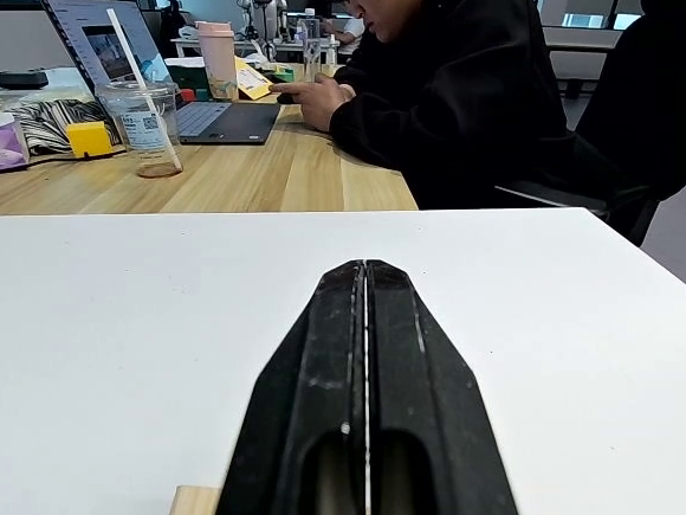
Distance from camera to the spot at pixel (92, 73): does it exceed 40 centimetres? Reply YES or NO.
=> YES
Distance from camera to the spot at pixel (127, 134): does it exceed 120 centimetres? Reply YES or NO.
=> NO
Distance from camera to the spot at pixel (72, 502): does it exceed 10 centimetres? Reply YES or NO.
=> YES
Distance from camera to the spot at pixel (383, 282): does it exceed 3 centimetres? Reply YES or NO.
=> YES
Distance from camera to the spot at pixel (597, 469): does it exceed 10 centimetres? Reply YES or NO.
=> YES
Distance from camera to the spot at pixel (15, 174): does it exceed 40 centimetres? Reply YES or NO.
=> YES
